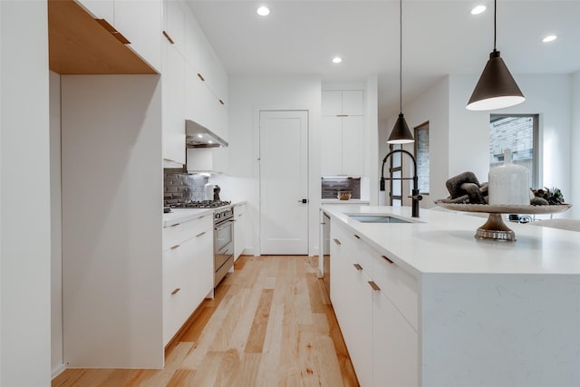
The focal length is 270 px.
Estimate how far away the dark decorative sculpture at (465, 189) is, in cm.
117.7
